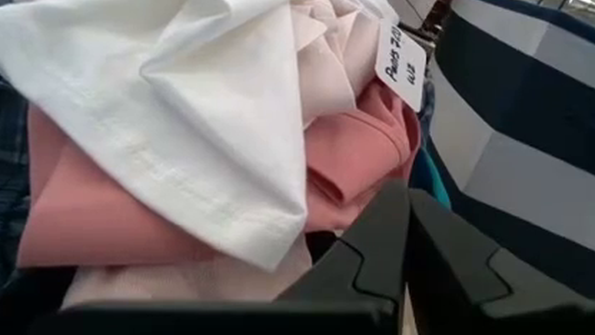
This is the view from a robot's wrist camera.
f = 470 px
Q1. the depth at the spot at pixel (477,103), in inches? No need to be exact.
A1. Around 16 inches.

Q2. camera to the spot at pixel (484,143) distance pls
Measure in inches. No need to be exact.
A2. About 15 inches from the camera.

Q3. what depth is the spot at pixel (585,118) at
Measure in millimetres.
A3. Close to 340 millimetres.

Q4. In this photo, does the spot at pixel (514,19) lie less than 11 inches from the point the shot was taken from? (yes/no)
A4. No.

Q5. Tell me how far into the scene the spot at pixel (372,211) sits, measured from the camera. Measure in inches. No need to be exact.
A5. 4 inches, roughly.

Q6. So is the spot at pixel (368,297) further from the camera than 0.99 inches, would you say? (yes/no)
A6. Yes.

